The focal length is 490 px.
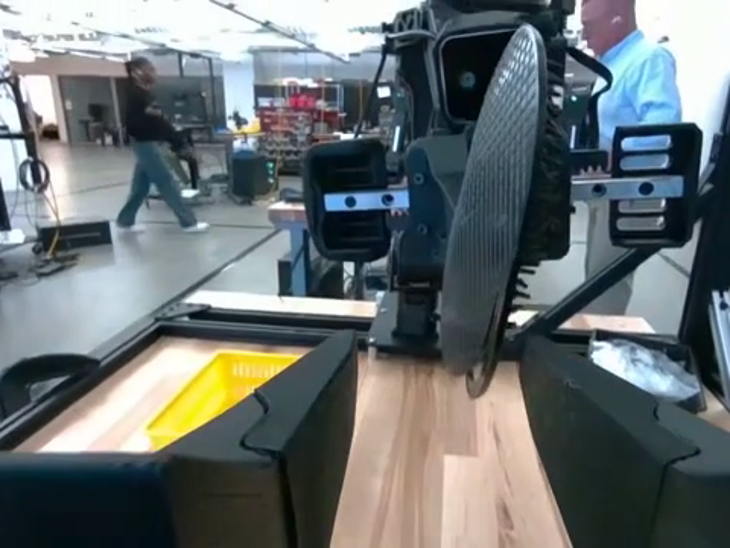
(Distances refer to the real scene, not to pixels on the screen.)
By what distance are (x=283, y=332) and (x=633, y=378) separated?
448 mm

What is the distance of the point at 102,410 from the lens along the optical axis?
1.805ft

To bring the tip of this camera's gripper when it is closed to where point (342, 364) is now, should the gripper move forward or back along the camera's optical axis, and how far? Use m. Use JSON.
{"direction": "back", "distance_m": 0.019}

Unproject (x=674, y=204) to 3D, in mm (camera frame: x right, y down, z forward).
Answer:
(144, -32, 219)

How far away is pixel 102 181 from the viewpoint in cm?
538.0

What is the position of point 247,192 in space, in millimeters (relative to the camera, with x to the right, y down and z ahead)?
(-1234, -856, 5282)

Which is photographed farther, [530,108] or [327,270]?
[327,270]

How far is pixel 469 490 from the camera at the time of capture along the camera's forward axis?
0.422m

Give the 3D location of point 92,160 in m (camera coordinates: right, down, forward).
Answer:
(-2.932, -1.219, 5.465)

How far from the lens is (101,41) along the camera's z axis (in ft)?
16.567

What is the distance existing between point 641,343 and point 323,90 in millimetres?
4824

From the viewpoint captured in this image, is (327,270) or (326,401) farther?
(327,270)

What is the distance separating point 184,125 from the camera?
5095 mm

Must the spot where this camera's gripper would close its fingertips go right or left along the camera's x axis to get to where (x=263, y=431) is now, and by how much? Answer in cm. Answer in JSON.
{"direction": "left", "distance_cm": 3.0}

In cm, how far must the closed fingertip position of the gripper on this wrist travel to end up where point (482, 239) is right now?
3.2

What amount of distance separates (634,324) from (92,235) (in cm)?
439.3

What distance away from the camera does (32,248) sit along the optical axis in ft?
12.972

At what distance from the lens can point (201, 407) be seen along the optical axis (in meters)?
0.508

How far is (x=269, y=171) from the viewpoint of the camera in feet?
17.083

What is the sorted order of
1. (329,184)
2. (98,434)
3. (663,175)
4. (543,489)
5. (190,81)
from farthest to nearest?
(190,81)
(98,434)
(543,489)
(329,184)
(663,175)

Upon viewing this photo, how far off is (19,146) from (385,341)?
4519 mm

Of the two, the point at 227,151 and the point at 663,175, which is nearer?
the point at 663,175

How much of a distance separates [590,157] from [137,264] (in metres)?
4.055

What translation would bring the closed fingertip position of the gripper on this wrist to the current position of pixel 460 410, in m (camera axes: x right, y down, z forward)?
(0.089, 0.132, 0.432)

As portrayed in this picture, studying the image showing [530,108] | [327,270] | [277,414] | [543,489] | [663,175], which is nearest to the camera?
[277,414]

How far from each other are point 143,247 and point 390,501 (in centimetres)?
433.9

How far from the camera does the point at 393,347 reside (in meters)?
0.653
